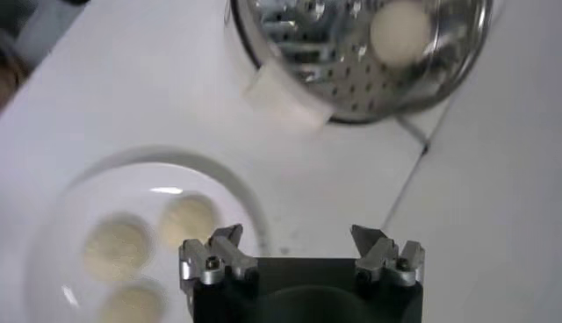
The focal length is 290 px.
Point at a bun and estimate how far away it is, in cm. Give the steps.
Location: (189, 219)
Endpoints: (159, 229), (215, 211)
Span in the image = sqrt((215 - 159)**2 + (229 - 211)**2) = 59 px
Actual span ~ 8.0 cm
Depth = focal length * actual span / span in the image = 290 * 8.0 / 59 = 39.3 cm
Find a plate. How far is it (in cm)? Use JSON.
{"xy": [133, 175], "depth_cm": 38.9}
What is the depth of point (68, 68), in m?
0.376
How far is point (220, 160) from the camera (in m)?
0.422
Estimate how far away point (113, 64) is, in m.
0.391
